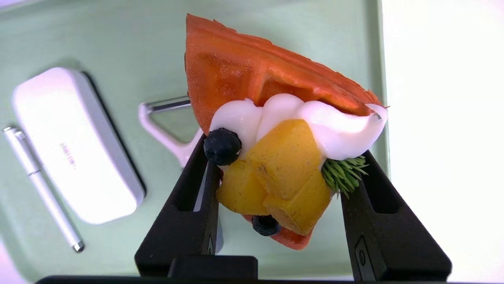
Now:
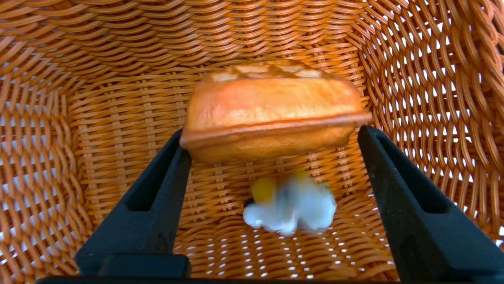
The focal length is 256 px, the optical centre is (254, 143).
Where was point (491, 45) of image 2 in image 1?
out of view
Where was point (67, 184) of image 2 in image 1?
out of view
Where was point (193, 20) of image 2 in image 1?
out of view
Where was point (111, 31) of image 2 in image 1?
out of view
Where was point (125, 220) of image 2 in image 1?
on the gripper
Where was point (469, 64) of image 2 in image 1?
out of view
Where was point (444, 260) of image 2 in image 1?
on the gripper
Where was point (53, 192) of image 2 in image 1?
out of view
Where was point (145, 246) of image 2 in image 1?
on the gripper
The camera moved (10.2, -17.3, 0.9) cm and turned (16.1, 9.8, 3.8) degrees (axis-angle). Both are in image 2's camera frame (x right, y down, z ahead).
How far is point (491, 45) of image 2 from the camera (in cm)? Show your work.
Match in image 1: out of view, so can't triangulate
Estimated depth ≈ 12.6 cm
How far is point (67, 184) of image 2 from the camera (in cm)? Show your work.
Match in image 1: out of view, so can't triangulate
Estimated depth ≈ 17.7 cm
